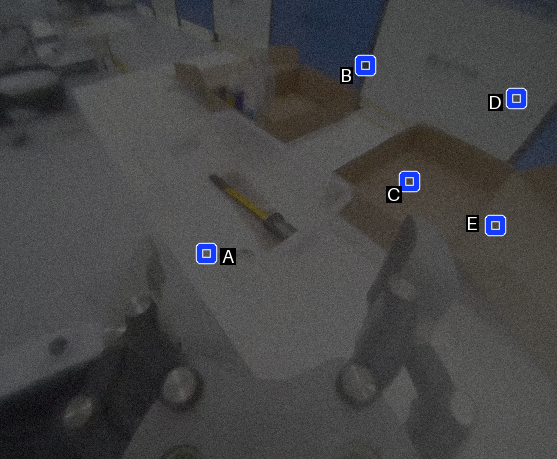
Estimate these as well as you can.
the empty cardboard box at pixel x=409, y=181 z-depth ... 49.2 cm
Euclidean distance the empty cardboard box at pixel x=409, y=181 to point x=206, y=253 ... 42.9 cm
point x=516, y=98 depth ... 155.9 cm
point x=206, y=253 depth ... 36.2 cm
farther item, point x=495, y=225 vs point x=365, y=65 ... Point x=365, y=65
